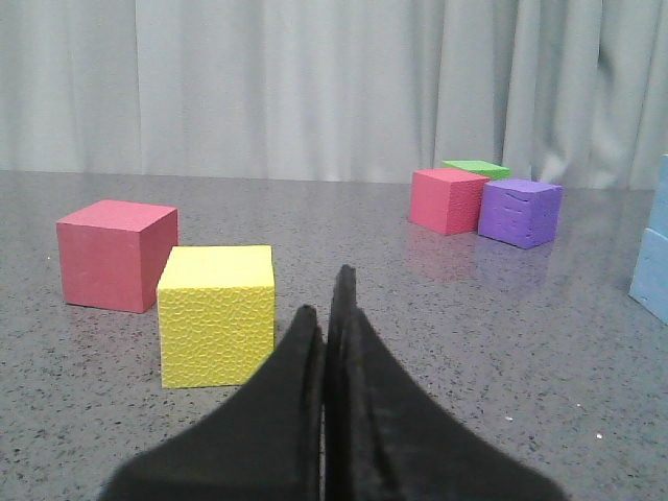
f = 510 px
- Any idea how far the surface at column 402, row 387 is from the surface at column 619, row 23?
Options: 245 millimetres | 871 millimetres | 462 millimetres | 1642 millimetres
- 871 millimetres
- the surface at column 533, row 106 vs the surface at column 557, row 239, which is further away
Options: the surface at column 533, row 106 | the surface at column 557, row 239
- the surface at column 533, row 106
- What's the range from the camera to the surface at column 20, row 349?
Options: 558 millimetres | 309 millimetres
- 309 millimetres
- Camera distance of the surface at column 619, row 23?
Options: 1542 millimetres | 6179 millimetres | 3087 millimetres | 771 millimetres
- 771 millimetres
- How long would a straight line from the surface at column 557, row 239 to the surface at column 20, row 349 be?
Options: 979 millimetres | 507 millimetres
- 507 millimetres
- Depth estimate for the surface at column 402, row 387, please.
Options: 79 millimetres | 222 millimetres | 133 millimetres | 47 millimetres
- 79 millimetres
